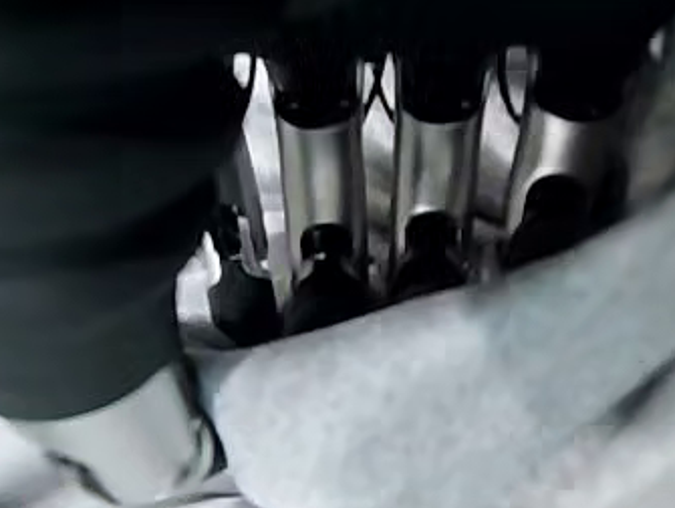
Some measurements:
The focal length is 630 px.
What's the camera's distance to the point at (234, 77)? Use a full sentence.
Judging by eye, the point at (234, 77) is 77 mm from the camera.
Let me know the depth of the point at (329, 25). Use a full sentence.
The point at (329, 25) lies at roughly 90 mm from the camera.
Depth reading at the point at (174, 176)? Use a full sentence.
From the viewpoint of this photo, the point at (174, 176) is 74 mm away.
distance camera the point at (299, 9)
Tell me briefly.
The point at (299, 9) is at a depth of 74 mm.
camera distance: the point at (79, 438) less than the point at (73, 271)? Answer yes or no.
No.
